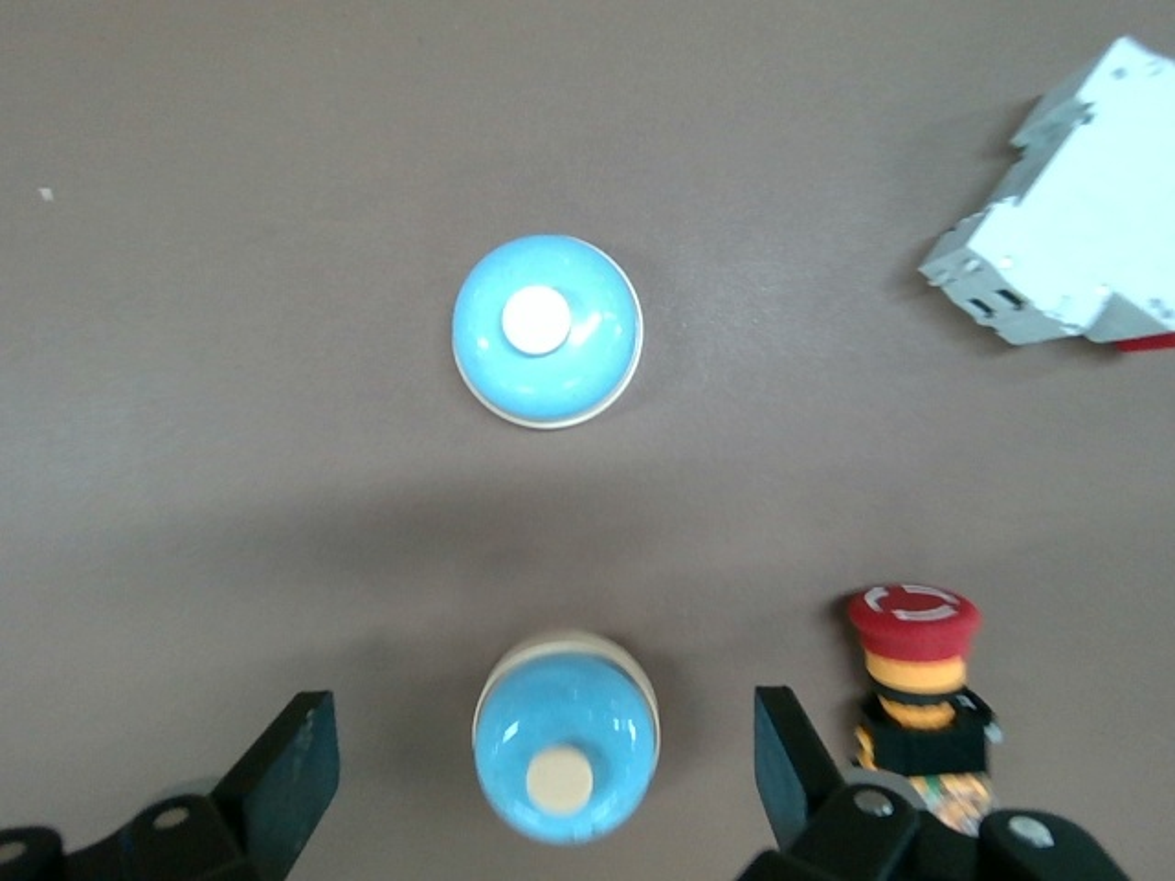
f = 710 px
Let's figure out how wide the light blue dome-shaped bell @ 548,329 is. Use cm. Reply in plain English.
roughly 5.8 cm
